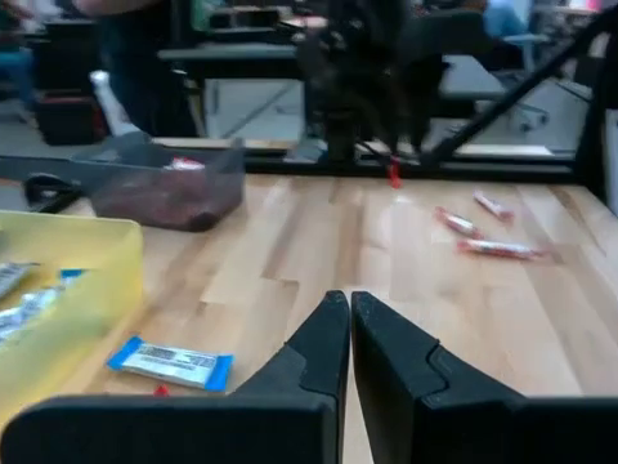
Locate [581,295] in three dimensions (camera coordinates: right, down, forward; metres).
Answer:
(0.250, 0.059, 0.378)

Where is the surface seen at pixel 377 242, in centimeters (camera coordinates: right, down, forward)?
(7.8, 1.2, 47.4)

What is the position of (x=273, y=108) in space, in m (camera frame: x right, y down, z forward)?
(-0.350, -1.216, 4.136)

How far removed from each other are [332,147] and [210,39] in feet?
2.181

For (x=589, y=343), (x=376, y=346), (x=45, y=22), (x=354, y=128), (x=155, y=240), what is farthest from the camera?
(x=45, y=22)

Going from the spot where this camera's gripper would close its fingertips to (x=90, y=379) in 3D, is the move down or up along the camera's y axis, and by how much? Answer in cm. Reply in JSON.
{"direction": "down", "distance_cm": 9.1}

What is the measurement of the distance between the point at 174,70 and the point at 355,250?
2.590 feet

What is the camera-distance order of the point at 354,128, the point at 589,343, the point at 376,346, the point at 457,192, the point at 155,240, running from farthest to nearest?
the point at 354,128
the point at 457,192
the point at 155,240
the point at 589,343
the point at 376,346

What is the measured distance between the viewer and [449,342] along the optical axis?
0.333 meters

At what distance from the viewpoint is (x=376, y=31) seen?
1.145 feet

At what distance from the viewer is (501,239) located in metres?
0.470

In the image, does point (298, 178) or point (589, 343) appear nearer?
point (589, 343)

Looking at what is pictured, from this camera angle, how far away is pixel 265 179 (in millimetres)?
653

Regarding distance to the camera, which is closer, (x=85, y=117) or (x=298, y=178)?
(x=298, y=178)

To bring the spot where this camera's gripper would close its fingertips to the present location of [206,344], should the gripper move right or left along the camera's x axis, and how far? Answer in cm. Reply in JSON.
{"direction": "left", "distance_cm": 9.4}

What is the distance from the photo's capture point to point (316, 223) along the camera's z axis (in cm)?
52.1

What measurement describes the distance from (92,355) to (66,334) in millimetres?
35

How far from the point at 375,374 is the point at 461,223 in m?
0.452

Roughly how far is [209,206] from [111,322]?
0.188 m

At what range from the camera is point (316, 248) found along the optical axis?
467 mm

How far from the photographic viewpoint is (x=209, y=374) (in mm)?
299

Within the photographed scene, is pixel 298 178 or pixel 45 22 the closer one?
pixel 298 178

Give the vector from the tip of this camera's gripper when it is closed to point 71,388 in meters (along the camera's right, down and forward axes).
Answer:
(-0.185, 0.094, 0.193)

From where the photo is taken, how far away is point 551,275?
0.407m

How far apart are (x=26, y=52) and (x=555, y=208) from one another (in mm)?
4434

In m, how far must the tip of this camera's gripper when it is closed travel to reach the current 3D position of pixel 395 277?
0.313

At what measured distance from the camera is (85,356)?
0.331 metres
